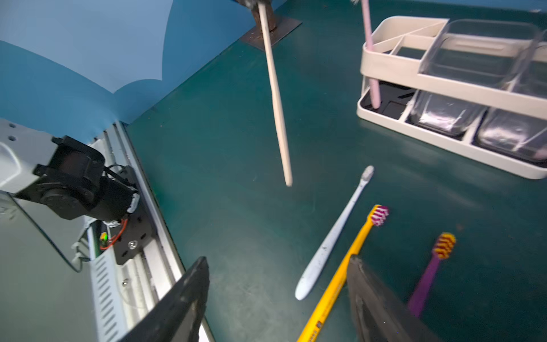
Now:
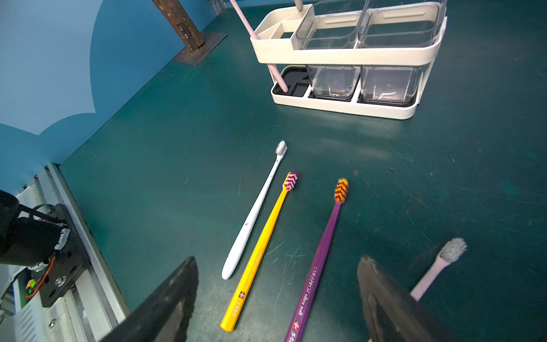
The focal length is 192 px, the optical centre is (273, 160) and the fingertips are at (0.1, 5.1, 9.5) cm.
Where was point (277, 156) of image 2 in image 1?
[360, 180]
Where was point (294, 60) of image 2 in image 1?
[409, 82]
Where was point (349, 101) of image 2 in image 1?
[460, 140]
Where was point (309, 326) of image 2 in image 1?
out of view
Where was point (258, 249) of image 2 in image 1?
[337, 281]
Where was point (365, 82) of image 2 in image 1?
[486, 121]
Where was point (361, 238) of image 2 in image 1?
[464, 307]
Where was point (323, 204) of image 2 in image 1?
[416, 252]
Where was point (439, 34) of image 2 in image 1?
out of view
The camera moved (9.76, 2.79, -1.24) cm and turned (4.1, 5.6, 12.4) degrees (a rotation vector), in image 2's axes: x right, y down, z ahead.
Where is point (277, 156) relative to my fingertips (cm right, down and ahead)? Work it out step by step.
Match in image 1: (360, 180)
Lens distortion: small
With the camera's turn undone = (360, 180) rotated by (-4.1, -5.6, -12.4) degrees = (342, 176)
Disparity in x = 342 - 277 = 65 px
Pixels from centre = 342 - 273 = 69 px
Depth = (focal length * move right - pixels from centre * move ahead) / disparity = (192 * 9.76 - 69 * (-1.24)) / 65 = (1873.92 - (-85.56)) / 65 = 1959.48 / 65 = 30.1 cm
Right of the camera ~ 0.5 cm
Down from the camera ~ -0.5 cm
Offset = (right, down, depth) - fingertips = (0.5, -0.5, 30.1) - (0.1, 5.1, 9.5) = (0.4, -5.6, 20.6) cm
Between the fingers? no
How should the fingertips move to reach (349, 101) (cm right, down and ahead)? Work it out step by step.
Match in image 1: (460, 140)
Lens distortion: small
With the camera's turn undone = (460, 140) rotated by (-4.1, -5.6, -12.4) degrees = (419, 121)
Disparity in x = 419 - 349 = 70 px
Pixels from centre = 419 - 273 = 146 px
Depth = (focal length * move right - pixels from centre * move ahead) / disparity = (192 * 9.76 - 146 * (-1.24)) / 70 = (1873.92 - (-181.04)) / 70 = 2054.96 / 70 = 29.4 cm
Right of the camera ~ 11.6 cm
Down from the camera ~ -8.3 cm
Offset = (right, down, depth) - fingertips = (11.6, -8.3, 29.4) - (0.1, 5.1, 9.5) = (11.5, -13.4, 19.9) cm
Between the fingers? no
